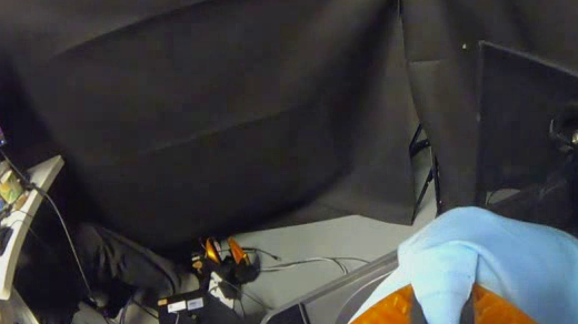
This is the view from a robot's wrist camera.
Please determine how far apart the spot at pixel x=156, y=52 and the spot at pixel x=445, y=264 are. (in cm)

85.6 centimeters.

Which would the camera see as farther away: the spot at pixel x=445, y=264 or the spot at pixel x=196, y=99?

The spot at pixel x=196, y=99.

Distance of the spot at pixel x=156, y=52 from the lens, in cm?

81.1 centimeters.

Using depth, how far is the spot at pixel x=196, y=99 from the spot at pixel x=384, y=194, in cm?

63.9 centimeters.

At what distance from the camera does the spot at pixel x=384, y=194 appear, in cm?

109.8 centimeters.

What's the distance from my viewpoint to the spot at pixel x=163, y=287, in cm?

107.9 centimeters.

